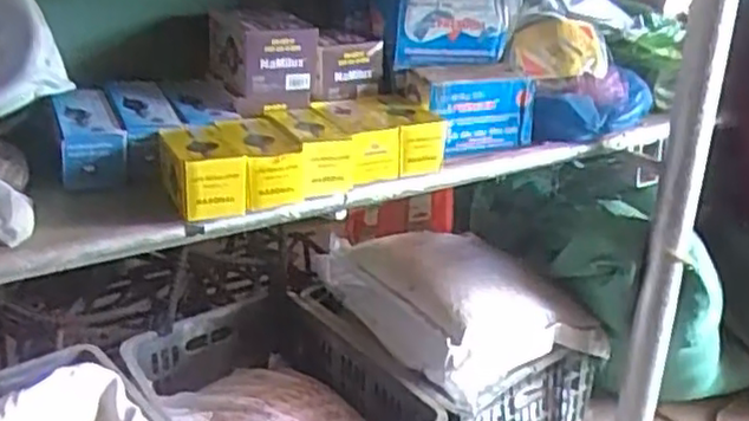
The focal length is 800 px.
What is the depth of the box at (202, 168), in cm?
95.7
